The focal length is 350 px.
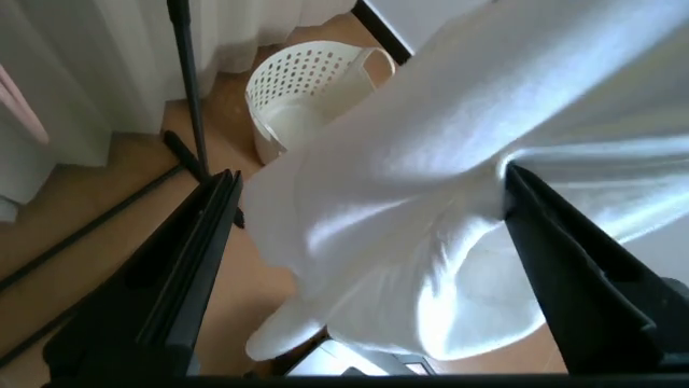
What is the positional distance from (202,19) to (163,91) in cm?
31.6

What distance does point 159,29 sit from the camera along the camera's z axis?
87.8 centimetres

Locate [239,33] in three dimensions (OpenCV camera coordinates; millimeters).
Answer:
(-308, -488, 1082)

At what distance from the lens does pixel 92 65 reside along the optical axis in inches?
30.83

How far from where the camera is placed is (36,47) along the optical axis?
67.0 cm

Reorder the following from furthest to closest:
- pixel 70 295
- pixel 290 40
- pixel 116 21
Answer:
pixel 290 40, pixel 70 295, pixel 116 21

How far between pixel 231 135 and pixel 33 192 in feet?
1.856

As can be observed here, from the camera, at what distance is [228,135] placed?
1213 mm

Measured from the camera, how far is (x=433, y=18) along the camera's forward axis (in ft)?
4.295

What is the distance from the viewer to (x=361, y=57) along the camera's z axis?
1081 mm

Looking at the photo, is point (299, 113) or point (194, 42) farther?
point (299, 113)

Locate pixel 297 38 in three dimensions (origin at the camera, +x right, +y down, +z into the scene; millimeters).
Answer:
(-168, -618, 1409)

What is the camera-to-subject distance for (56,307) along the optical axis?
926mm

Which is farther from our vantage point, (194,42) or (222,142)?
(222,142)

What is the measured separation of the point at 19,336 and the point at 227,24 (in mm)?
994

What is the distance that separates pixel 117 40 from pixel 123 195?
494mm

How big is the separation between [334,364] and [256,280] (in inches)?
14.79

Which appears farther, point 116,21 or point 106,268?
point 106,268

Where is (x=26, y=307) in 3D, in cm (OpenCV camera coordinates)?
(-81.1, 29.9, 90.7)

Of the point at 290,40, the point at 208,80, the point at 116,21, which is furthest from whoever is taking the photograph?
the point at 290,40

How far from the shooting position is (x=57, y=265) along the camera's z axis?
3.131ft

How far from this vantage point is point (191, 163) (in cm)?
111.9

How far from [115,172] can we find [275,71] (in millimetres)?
574
